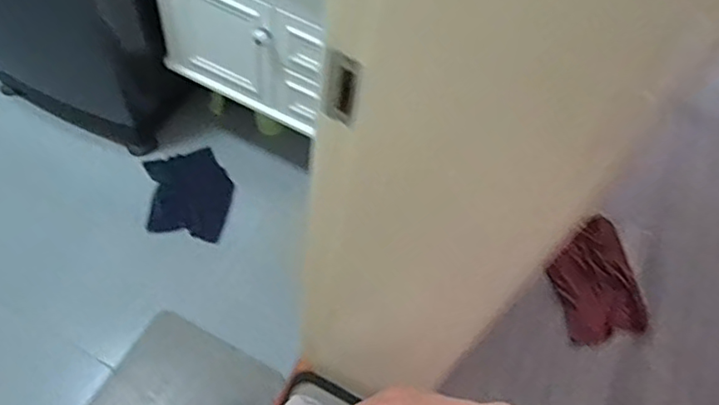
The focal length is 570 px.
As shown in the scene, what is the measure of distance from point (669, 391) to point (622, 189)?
57.7 cm

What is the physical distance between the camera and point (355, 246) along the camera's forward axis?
1.694 m

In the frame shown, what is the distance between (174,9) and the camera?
1.376 metres

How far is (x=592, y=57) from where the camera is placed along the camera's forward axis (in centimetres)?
198.0

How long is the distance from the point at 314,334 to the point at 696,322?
108.7 centimetres

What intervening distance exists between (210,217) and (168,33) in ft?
1.686

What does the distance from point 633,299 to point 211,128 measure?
1348 mm

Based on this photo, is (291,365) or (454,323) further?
(454,323)

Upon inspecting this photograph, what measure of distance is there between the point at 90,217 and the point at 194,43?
0.606m

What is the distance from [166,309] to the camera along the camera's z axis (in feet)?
5.038

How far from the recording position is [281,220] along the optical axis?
165.5 cm

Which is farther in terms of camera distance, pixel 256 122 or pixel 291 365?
pixel 256 122

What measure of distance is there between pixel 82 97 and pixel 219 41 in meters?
0.518

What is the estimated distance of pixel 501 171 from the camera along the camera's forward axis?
182.1 centimetres

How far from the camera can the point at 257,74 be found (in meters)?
1.420

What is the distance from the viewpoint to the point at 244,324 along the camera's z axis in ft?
4.990

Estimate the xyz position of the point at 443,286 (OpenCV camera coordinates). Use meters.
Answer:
(0.243, 0.241, 1.655)

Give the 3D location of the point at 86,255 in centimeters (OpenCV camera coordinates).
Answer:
(-75.2, 14.5, 157.9)

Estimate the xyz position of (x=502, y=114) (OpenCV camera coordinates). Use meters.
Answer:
(0.440, -0.270, 1.769)

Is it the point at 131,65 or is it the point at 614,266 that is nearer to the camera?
the point at 131,65

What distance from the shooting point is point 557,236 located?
1.694 meters
